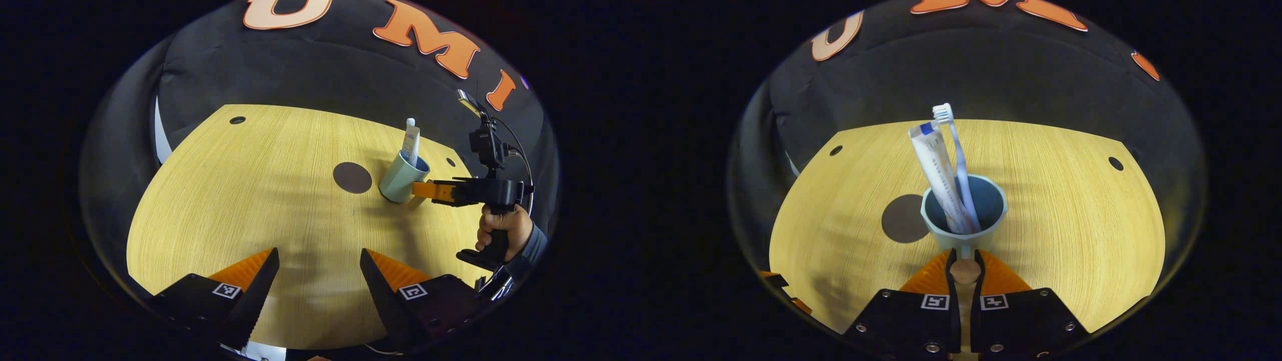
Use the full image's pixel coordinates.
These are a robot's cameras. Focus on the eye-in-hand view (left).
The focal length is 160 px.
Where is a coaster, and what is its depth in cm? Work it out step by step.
Position in the image: (353, 177)
Opposite edges: (333, 168), (371, 186)
Size in the image = √((371 − 333)² + (186 − 168)²) = 42 px
Actual size ≈ 8.8 cm
Distance = focal length × actual size ÷ size in the image = 160 × 8.8 ÷ 42 = 33.5 cm
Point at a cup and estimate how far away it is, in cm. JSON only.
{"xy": [401, 178], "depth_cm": 26.1}
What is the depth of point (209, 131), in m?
0.36
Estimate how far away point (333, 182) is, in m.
0.31
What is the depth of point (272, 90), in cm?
42.7
